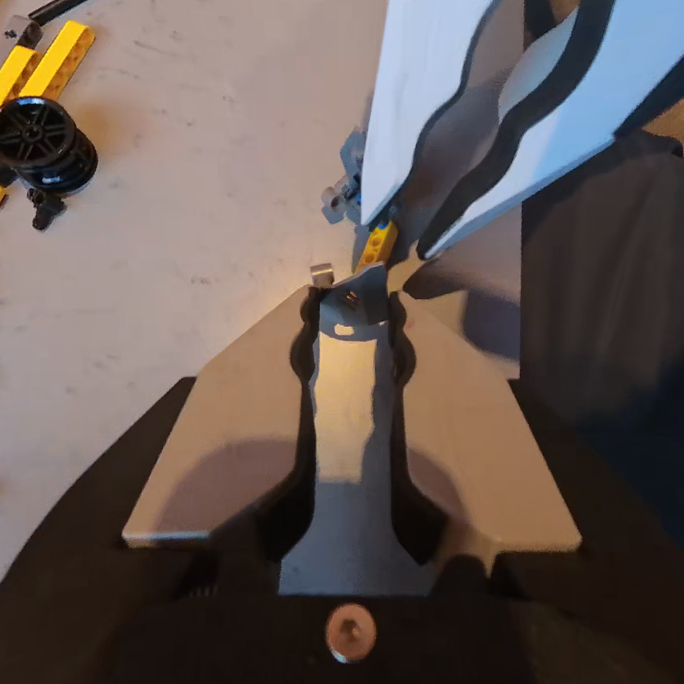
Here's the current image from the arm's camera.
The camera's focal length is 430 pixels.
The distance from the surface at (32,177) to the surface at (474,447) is 0.19 metres.
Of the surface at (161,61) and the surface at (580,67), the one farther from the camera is the surface at (161,61).
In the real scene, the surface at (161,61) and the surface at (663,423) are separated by 0.33 metres, point to point.
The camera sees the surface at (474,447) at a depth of 0.08 metres.
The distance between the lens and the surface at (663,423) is 0.25 metres.
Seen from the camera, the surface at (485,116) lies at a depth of 0.20 metres.
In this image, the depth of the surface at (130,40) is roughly 0.20 metres.
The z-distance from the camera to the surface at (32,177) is 0.17 metres.
